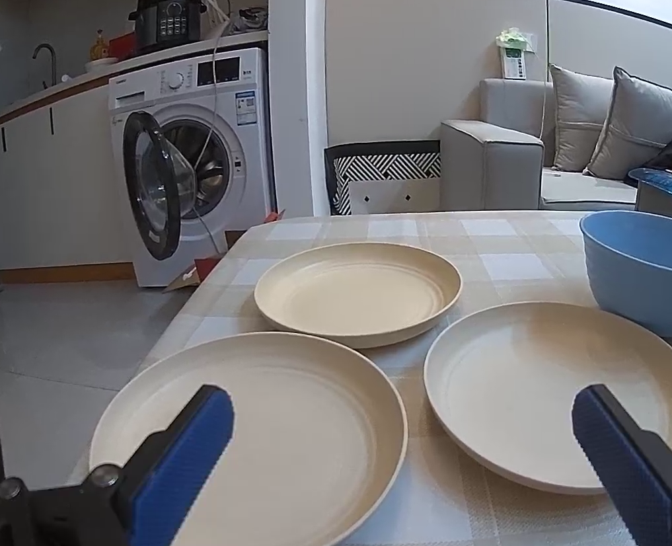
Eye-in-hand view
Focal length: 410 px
Who's farther from the camera here, the spot at (69, 211) or the spot at (253, 387)? Use a full sentence.
Answer:
When the spot at (69, 211) and the spot at (253, 387) are compared by camera distance, the farther is the spot at (69, 211).
hey which is further back, the spot at (398, 493) or the spot at (135, 279)
Use a full sentence.
Answer:
Of the two, the spot at (398, 493) and the spot at (135, 279), the farther is the spot at (135, 279).
Judge whether the spot at (408, 533) lies more than 0.41 ft away from the camera. True or false?
Answer:
True.
Tell me how far into the scene the spot at (610, 45) sits, measured from the camera. (in feet) Use a full sentence.
Answer:
The camera is separated from the spot at (610, 45) by 4.7 ft.
I'm wondering how far the spot at (558, 86) is from the spot at (398, 493). (in feet) Use a full sentence.
Answer:
The distance separating the spot at (398, 493) and the spot at (558, 86) is roughly 5.6 ft.
